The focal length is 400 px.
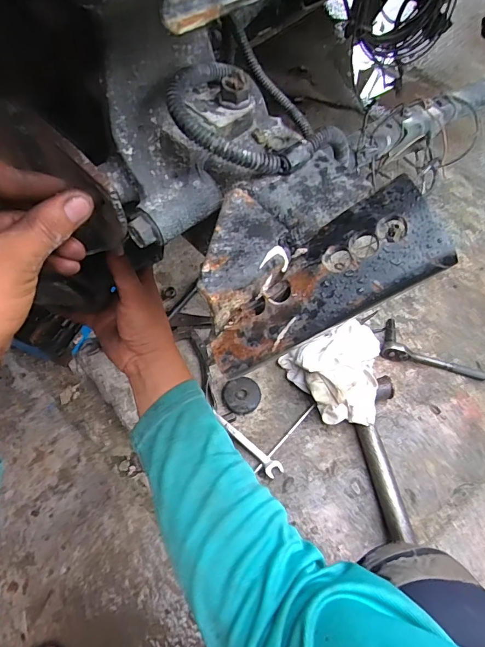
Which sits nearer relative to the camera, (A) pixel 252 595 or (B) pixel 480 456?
(A) pixel 252 595

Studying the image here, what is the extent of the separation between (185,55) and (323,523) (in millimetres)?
613

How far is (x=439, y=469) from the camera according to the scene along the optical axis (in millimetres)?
652

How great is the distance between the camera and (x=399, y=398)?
0.70 m

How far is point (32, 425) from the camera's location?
0.69 m

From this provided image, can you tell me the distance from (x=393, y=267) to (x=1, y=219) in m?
0.24

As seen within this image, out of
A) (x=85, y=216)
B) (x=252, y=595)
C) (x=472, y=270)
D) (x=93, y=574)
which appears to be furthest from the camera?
(x=472, y=270)

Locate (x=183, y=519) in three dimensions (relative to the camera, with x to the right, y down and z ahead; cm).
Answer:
(-4.9, 16.3, 33.4)

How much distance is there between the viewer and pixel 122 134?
0.789ft

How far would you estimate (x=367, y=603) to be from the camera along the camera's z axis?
26.6 centimetres

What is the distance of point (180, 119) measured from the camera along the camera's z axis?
0.724 feet

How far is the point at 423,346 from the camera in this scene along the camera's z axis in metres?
0.76

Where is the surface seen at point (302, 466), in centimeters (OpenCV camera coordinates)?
(9.8, 23.2, 64.7)

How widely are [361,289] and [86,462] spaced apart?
60.9 centimetres

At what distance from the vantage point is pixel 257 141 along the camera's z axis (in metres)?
0.26

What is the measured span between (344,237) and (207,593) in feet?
0.92

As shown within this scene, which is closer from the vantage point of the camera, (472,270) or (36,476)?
(36,476)

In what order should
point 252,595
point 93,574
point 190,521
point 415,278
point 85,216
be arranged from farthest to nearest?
point 93,574 → point 190,521 → point 252,595 → point 85,216 → point 415,278

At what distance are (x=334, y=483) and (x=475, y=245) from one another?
62.1 cm

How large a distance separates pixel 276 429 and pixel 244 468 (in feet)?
1.05

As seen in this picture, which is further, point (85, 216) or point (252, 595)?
point (252, 595)

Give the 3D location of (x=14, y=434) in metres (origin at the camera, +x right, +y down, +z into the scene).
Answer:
(-0.392, 0.192, 0.687)

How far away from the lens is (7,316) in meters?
0.22
